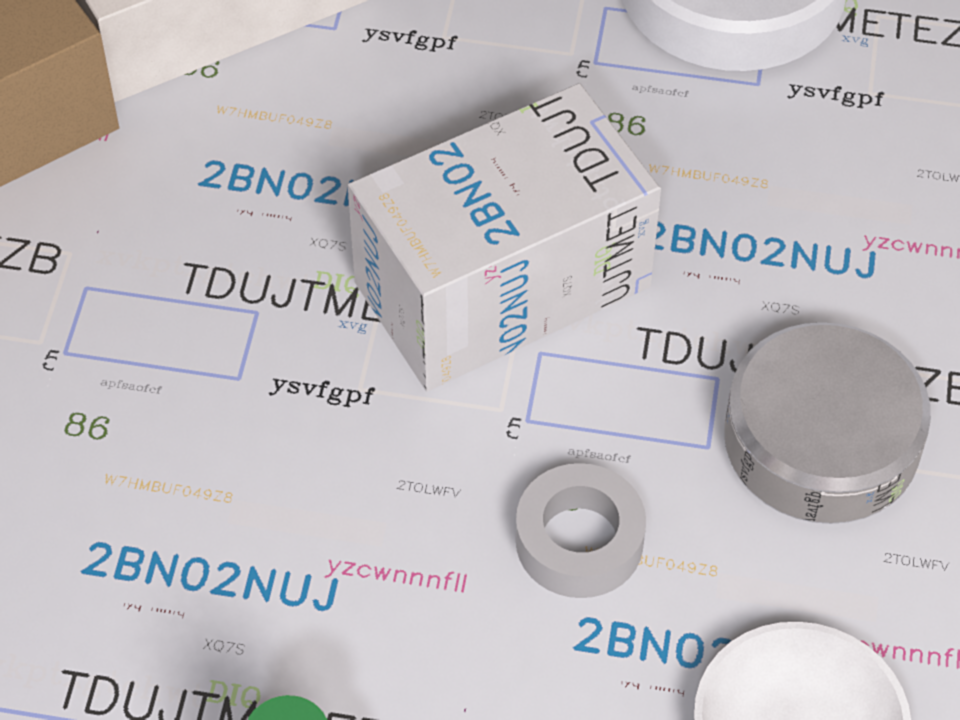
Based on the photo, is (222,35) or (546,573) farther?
(222,35)

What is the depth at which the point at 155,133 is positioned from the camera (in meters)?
1.110

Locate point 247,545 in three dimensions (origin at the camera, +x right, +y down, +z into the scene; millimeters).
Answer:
(-98, 78, 986)

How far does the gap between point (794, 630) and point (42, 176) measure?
0.415 metres

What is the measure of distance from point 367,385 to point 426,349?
0.142ft

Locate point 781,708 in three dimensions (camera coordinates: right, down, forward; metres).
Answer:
(0.122, 0.140, 0.941)

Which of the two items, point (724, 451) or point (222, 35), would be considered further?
point (222, 35)

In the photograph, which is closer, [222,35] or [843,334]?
[843,334]

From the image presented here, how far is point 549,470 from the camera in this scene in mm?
985

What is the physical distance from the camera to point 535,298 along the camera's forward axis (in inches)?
39.97

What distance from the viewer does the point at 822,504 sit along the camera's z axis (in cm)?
97.5

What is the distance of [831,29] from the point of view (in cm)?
113.9

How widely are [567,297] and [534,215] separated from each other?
2.11 inches

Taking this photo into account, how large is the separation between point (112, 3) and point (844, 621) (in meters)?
0.435

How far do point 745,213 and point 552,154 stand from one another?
4.76 inches

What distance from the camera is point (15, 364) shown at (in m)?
1.037

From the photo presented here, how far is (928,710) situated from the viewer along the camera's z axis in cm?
94.5

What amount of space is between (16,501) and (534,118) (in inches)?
10.95

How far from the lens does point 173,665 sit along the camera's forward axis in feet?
3.133

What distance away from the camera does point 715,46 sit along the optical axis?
1.115 meters

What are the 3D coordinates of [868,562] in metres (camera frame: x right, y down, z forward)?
(0.164, 0.085, 0.982)
